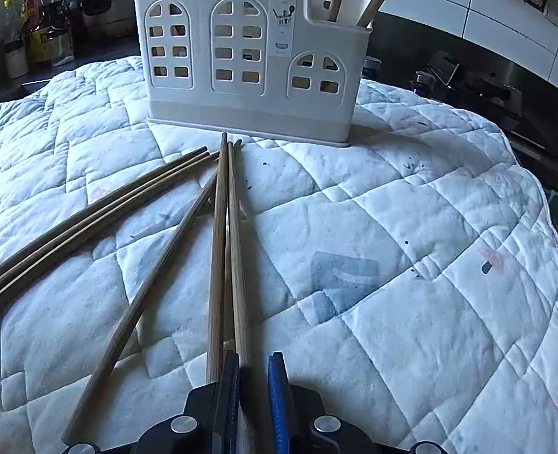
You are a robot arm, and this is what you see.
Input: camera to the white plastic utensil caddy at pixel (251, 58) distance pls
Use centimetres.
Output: 23.7 cm
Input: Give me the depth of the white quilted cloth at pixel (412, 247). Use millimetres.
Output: 194 mm
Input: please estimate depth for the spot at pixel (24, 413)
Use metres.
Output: 0.095 m
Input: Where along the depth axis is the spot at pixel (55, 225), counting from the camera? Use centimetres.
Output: 18.1 cm
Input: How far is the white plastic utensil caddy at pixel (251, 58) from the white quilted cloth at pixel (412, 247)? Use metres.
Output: 0.181 m
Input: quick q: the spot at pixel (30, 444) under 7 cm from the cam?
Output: No
